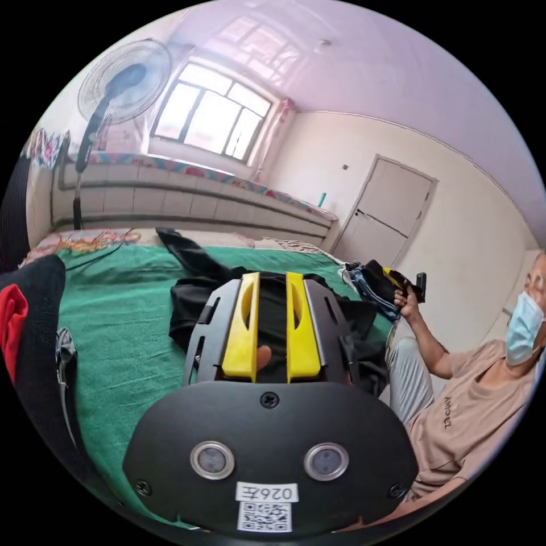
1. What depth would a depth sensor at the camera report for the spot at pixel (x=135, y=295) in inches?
The spot at pixel (x=135, y=295) sits about 14.0 inches away.
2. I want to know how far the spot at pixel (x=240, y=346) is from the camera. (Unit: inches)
Maybe 2.8 inches.
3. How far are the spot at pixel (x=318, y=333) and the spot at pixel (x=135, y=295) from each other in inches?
It comes to 20.0 inches.
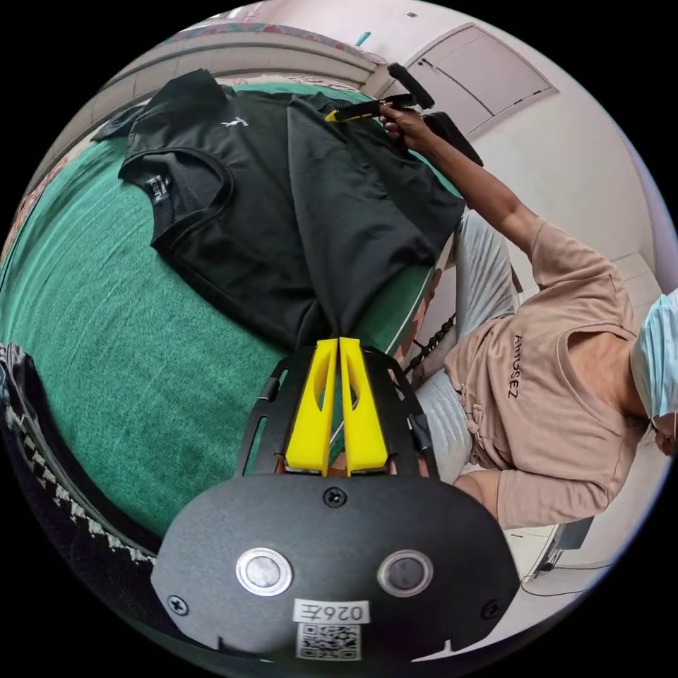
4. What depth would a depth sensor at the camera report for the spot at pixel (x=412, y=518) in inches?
The spot at pixel (x=412, y=518) sits about 1.6 inches away.
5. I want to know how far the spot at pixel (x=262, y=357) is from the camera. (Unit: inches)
Maybe 8.1 inches.
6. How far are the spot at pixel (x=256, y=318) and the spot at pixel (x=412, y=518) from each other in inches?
It comes to 8.3 inches.
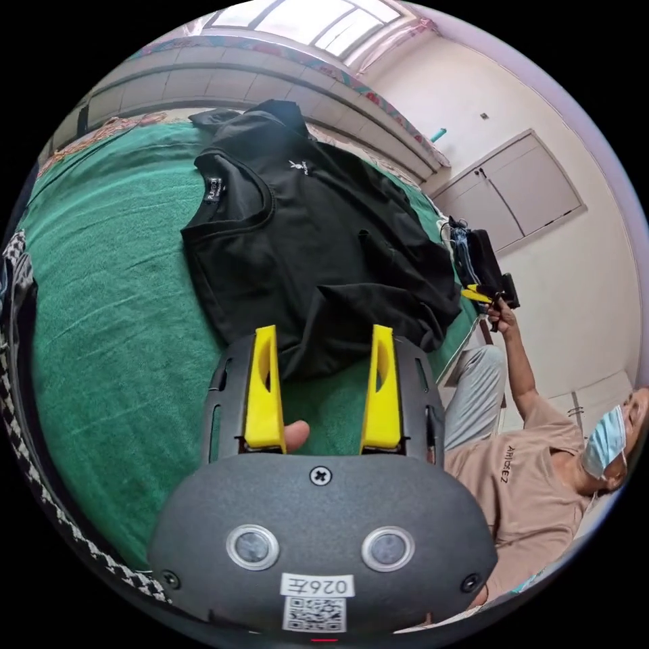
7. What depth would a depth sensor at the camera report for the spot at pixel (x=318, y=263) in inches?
The spot at pixel (x=318, y=263) sits about 11.5 inches away.
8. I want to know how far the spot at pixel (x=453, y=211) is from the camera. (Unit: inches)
Maybe 76.6 inches.
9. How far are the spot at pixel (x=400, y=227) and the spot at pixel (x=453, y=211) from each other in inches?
It comes to 97.6 inches.
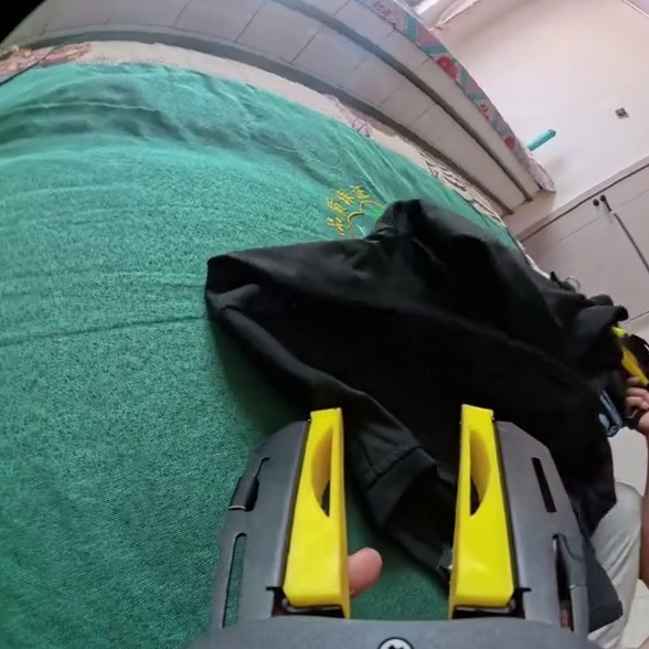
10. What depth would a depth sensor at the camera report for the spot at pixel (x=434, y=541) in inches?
The spot at pixel (x=434, y=541) sits about 7.2 inches away.
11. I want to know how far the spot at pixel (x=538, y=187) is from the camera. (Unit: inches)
Maybe 85.5 inches.
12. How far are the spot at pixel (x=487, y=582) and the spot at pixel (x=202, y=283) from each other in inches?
It comes to 10.3 inches.
